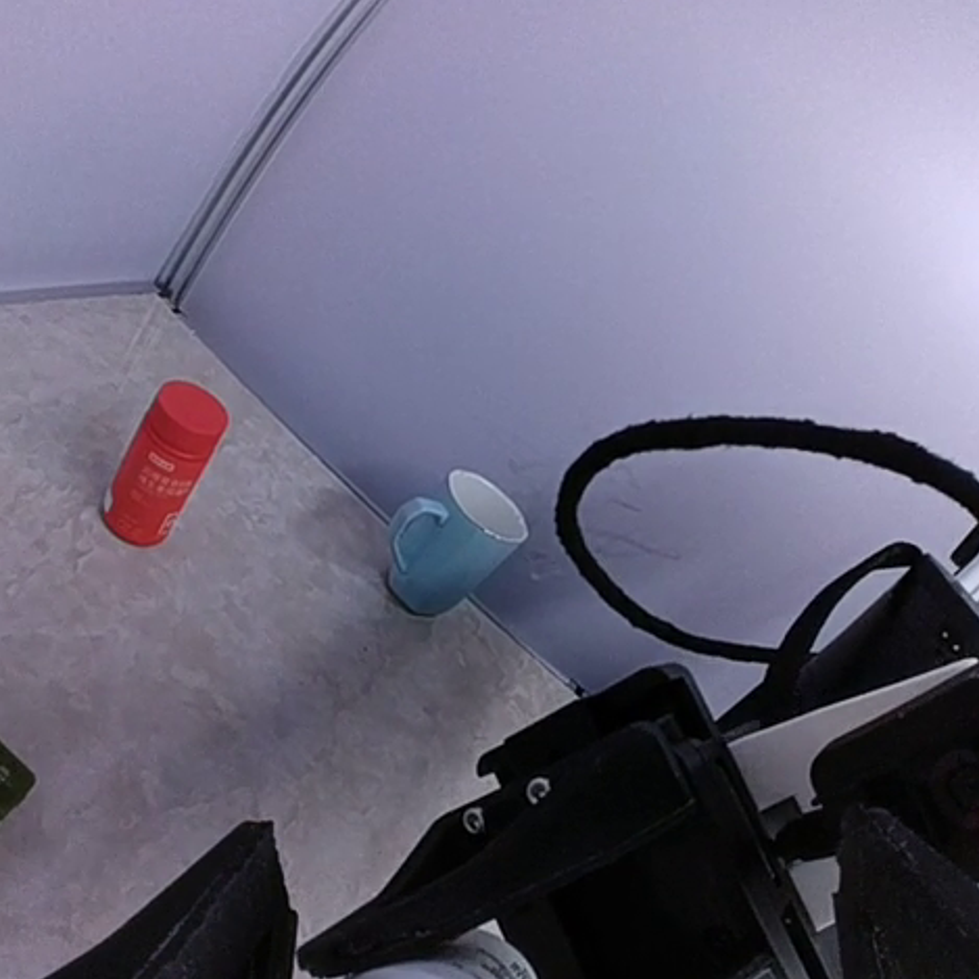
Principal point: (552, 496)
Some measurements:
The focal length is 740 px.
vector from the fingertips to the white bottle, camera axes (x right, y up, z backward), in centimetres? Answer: (-1.4, -2.2, -0.4)
